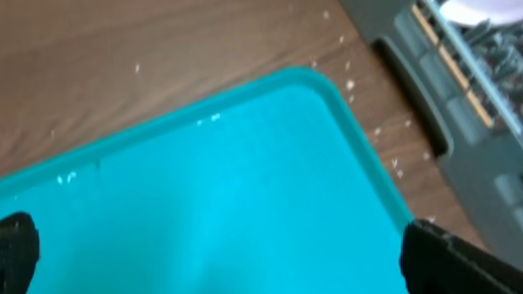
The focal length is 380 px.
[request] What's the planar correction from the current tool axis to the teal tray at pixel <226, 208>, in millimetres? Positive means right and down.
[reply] (5, 192)
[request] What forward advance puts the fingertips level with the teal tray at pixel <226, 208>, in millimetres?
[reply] 221
